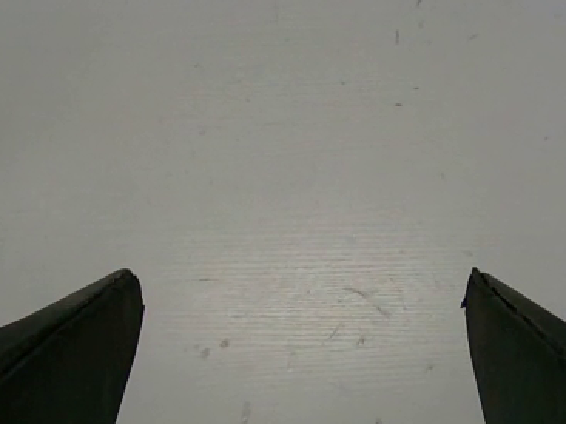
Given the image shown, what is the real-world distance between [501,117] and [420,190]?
0.300 feet

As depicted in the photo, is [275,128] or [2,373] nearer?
[2,373]

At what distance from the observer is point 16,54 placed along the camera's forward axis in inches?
22.88

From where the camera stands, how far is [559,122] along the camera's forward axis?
463mm

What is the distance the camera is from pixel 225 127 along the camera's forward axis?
0.513 meters

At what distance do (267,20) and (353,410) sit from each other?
0.345 metres

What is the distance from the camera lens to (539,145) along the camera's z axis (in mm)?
459

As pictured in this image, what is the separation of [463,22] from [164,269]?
1.069ft

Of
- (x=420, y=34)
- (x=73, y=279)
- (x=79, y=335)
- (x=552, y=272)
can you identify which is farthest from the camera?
(x=420, y=34)

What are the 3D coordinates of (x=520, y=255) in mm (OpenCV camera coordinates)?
(173, 31, 429)

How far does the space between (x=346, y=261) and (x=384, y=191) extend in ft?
0.208

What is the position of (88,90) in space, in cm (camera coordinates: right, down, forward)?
(-17.2, -10.9, 55.2)

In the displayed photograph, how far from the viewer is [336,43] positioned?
0.527m

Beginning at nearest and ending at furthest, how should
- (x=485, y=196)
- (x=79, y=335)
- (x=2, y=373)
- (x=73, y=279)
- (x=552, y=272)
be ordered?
(x=2, y=373), (x=79, y=335), (x=552, y=272), (x=485, y=196), (x=73, y=279)

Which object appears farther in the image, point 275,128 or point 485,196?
point 275,128

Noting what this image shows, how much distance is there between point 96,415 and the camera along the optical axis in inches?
4.88

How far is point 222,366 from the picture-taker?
437 millimetres

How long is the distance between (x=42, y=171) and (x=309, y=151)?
0.228 m

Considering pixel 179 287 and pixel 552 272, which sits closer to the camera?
pixel 552 272

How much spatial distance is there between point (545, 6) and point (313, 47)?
203mm

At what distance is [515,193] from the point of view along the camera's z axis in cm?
44.7

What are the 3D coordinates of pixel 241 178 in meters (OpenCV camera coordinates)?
(-0.033, -0.027, 0.492)

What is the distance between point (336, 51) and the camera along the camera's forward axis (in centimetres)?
52.3
